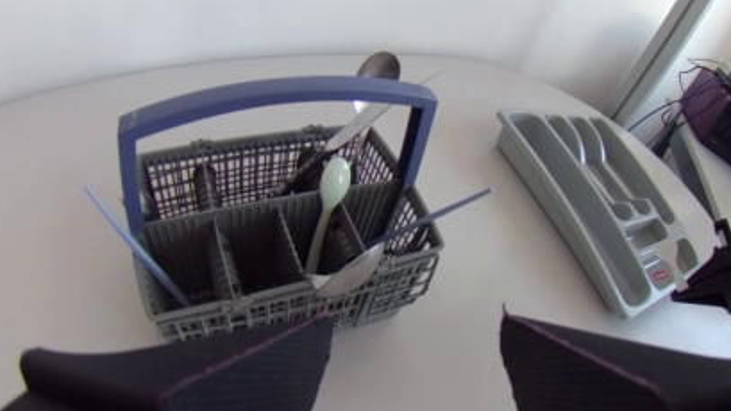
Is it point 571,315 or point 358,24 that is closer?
point 571,315

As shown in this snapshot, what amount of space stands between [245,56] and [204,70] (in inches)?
3.38

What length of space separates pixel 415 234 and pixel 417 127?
0.295 feet

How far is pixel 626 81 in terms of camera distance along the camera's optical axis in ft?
2.598

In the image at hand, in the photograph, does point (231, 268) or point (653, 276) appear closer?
point (231, 268)

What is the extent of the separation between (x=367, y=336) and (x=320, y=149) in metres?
0.176

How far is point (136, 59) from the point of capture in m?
0.551

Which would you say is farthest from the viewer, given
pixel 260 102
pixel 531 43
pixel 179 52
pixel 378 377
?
pixel 531 43

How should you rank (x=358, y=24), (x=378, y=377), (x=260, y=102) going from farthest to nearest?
(x=358, y=24), (x=378, y=377), (x=260, y=102)

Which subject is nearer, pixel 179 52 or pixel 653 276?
pixel 653 276

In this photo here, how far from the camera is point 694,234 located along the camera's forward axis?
0.615 meters

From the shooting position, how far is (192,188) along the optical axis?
0.344 meters

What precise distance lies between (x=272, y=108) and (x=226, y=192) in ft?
0.740

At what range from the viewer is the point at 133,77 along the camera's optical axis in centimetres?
54.2

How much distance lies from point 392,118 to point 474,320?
1.080 feet

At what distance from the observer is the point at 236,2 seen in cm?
56.1

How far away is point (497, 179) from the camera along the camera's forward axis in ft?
1.843

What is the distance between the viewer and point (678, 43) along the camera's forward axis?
646 mm

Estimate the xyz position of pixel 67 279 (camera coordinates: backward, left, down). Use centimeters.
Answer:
(-32.4, 30.5, 7.0)

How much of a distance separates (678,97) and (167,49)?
1614 millimetres

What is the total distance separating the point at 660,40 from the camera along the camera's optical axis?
26.78 inches

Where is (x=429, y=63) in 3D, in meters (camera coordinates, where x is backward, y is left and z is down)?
(-0.755, -0.121, -0.280)

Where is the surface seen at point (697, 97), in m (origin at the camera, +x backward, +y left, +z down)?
(-0.984, -1.095, -0.381)
